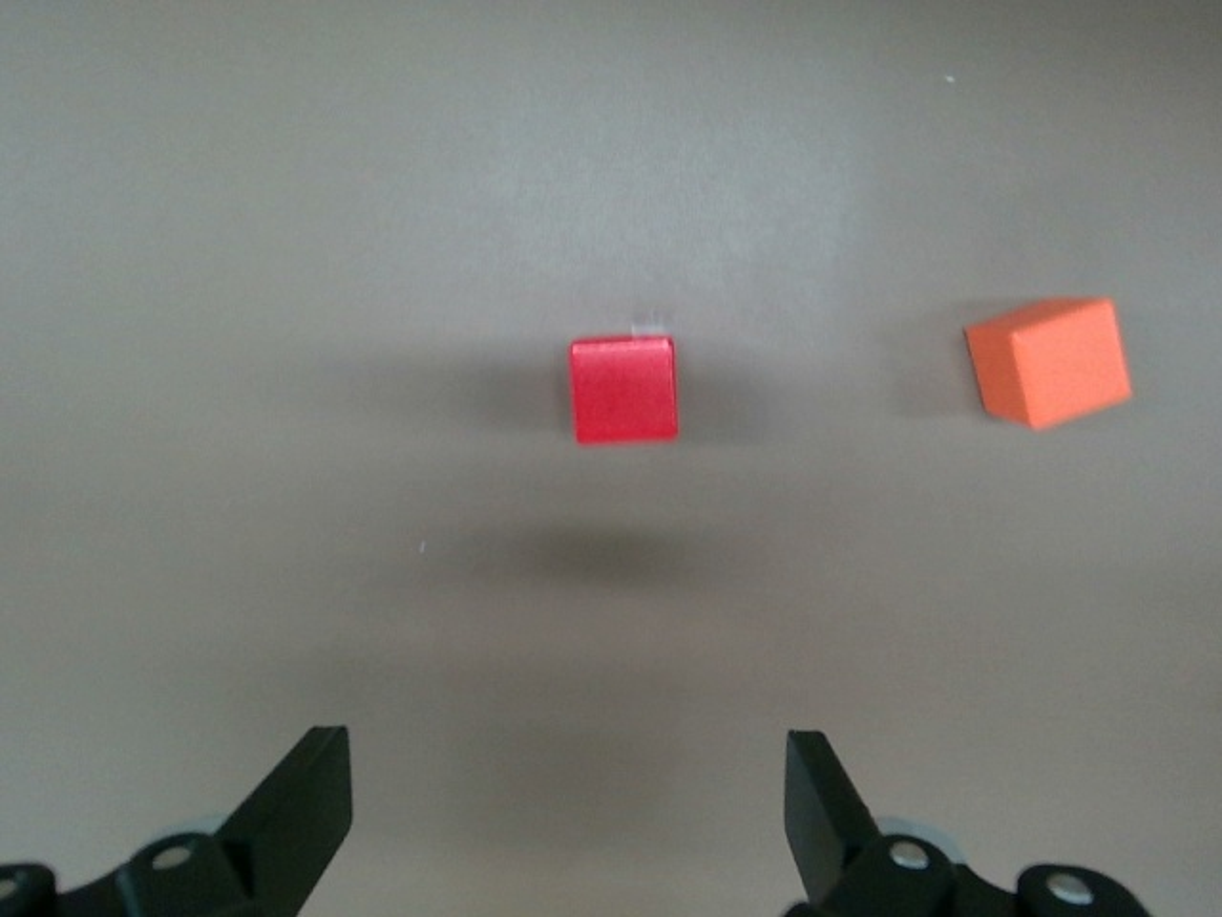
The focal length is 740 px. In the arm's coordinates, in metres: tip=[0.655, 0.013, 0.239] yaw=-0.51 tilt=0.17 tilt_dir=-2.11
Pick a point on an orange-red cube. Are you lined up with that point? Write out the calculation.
Orange-red cube: at (1051, 363)
Spot straight below the gripper: (600, 461)
Error right in the image ≈ 0.219 m
Error up in the image ≈ 0.056 m
Image right, in the arm's axes = (cos(yaw), sin(yaw)) = (cos(-0.51), sin(-0.51)) = (0.873, -0.488)
Image up, in the arm's axes = (-sin(yaw), cos(yaw)) = (0.488, 0.873)
Move = error right × image right + error up × image up = 0.219 × (0.873, -0.488) + 0.056 × (0.488, 0.873) = (0.219, -0.058) m
New position = tip + move = (0.655, 0.013) + (0.219, -0.058) = (0.874, -0.045) m
Distance to move = √(0.219² + (-0.058)²) = 0.227 m
Lined up (within 0.02 m)? 0.227 ≥ 0.02, so no
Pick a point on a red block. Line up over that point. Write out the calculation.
Red block: at (621, 377)
Spot straight below the gripper: (600, 461)
Error right in the image ≈ 0.013 m
Error up in the image ≈ 0.053 m
Image right, in the arm's axes = (cos(yaw), sin(yaw)) = (cos(-0.51), sin(-0.51)) = (0.873, -0.488)
Image up, in the arm's axes = (-sin(yaw), cos(yaw)) = (0.488, 0.873)
Move = error right × image right + error up × image up = 0.013 × (0.873, -0.488) + 0.053 × (0.488, 0.873) = (0.037, 0.040) m
New position = tip + move = (0.655, 0.013) + (0.037, 0.040) = (0.692, 0.053) m
Distance to move = √(0.037² + 0.040²) = 0.054 m
Lined up to begin with (within 0.02 m)? 0.054 ≥ 0.02, so no
